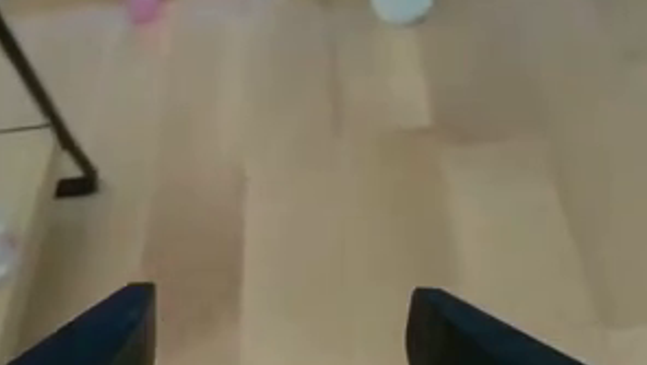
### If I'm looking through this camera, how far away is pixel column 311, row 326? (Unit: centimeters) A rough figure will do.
29 centimeters

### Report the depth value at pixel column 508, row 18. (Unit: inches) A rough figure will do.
16 inches

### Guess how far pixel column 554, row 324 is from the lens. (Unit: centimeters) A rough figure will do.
29 centimeters

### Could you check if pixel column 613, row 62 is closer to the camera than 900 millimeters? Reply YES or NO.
YES

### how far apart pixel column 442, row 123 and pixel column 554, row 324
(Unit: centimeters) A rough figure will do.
11 centimeters

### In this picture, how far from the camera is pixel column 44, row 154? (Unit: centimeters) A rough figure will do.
31 centimeters

